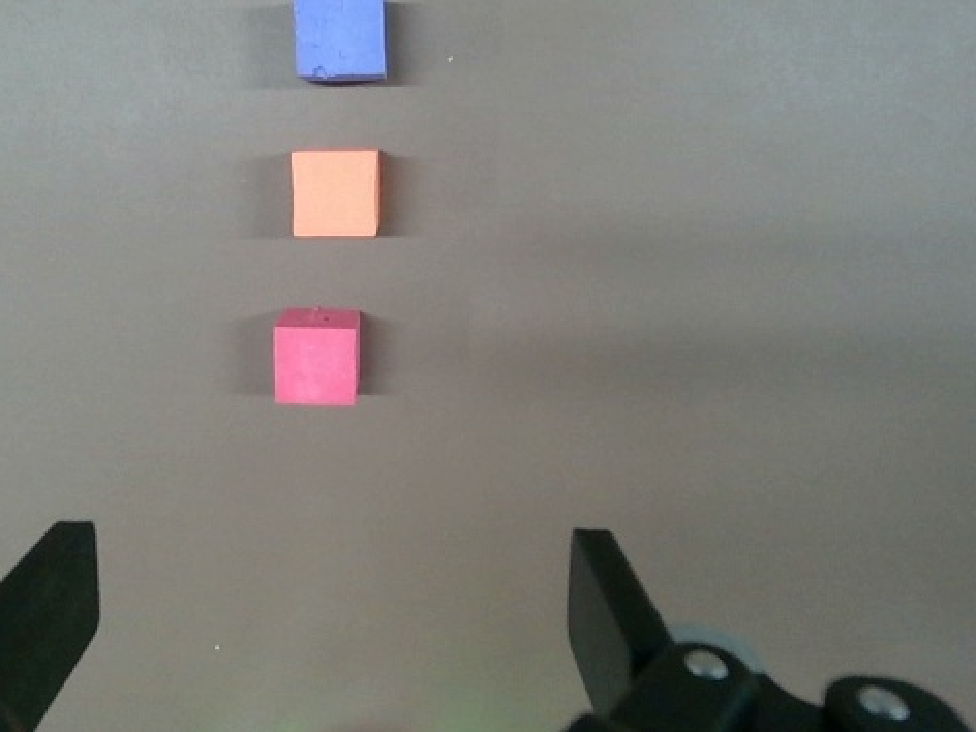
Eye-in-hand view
the red-pink cube at (317, 340) camera distance - 59 cm
the orange block at (333, 180) camera distance - 57 cm
Wrist camera up/down from the tool axis toward the orange block at (333, 180) - up
the red-pink cube at (317, 340) left-right offset relative to the gripper - left by 4 cm
the orange block at (333, 180) offset from gripper (L/R) - left by 3 cm
